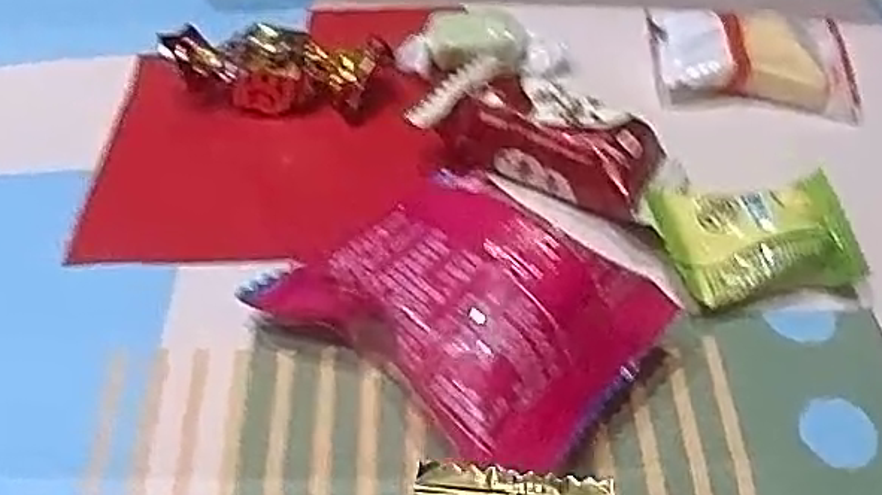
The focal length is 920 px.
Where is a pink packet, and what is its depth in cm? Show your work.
Location: (496, 310)
Opposite edges: (363, 231), (605, 404)
Apparent span = sqrt((605 - 363)**2 + (404 - 231)**2) = 297 px
Actual span ~ 5.2 cm
Depth = focal length * actual span / apparent span = 920 * 5.2 / 297 = 16.1 cm
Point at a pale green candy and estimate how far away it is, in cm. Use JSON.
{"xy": [473, 42], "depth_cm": 23.8}
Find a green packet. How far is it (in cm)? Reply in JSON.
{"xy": [757, 236], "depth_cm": 18.9}
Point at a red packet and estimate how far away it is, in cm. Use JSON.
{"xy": [548, 146], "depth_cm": 20.1}
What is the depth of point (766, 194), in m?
0.19
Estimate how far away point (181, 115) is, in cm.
22.6
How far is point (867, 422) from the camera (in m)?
0.17
